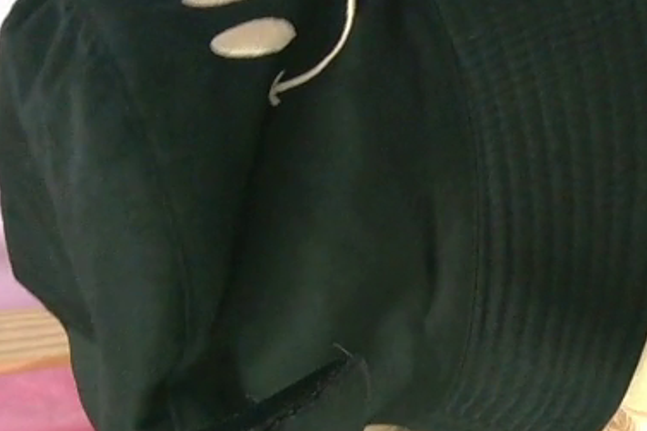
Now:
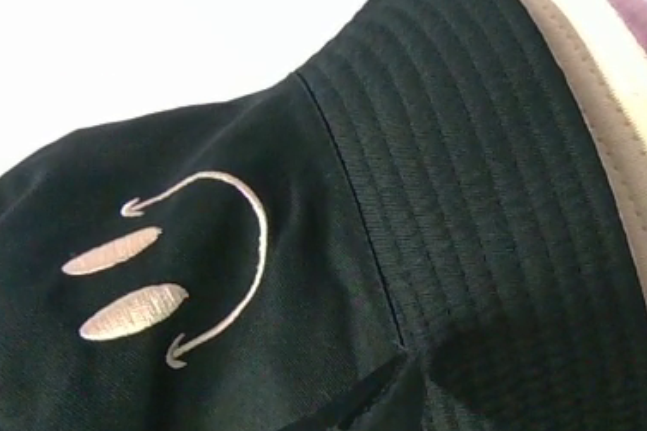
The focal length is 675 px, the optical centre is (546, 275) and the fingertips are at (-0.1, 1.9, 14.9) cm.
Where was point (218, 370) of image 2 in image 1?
[316, 104]
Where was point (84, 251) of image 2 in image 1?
out of view
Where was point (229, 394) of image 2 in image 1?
[318, 132]
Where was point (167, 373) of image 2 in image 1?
[269, 105]
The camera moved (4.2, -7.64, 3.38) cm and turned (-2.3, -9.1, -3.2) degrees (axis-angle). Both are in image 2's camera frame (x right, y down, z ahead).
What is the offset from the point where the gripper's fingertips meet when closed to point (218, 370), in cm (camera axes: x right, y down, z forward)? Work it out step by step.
In image 1: (316, 104)
Lens distortion: small
Without the rotation = (316, 104) rotated by (2.3, 9.1, 3.2) degrees = (439, 73)
Shift in y = 73 - 370 = -297 px
Pixels from centre = 73 - 275 = -202 px
Depth = (focal length · move down - pixels from centre · move ahead) / shift = (675 · (-7.64) - (-202) · 3.38) / (-297) = (-5157 - (-682.76)) / (-297) = -4474.24 / (-297) = 15.1 cm
Right of the camera = (x - centre x) · depth / focal length = (218 - 546) · 15.1 / 675 = -7.3 cm
Down from the camera = (y - centre y) · depth / focal length = (370 - 275) · 15.1 / 675 = 2.1 cm
Offset = (right, down, depth) - fingertips = (-7.3, 2.1, 15.1) - (-0.1, 1.9, 14.9) = (-7.2, 0.2, 0.2) cm
If I closed now, would that point be between the fingertips? no
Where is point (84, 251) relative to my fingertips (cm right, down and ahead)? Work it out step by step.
In image 1: out of view, so can't triangulate
Depth by eye ≈ 14.0 cm
Right of the camera = (x - centre x) · depth / focal length = (84 - 546) · 14.0 / 675 = -9.6 cm
Down from the camera = (y - centre y) · depth / focal length = (251 - 275) · 14.0 / 675 = -0.5 cm
Offset = (right, down, depth) - fingertips = (-9.6, -0.5, 14.0) - (-0.1, 1.9, 14.9) = (-9.5, -2.4, -0.9) cm
If I closed now, would that point be between the fingertips? no
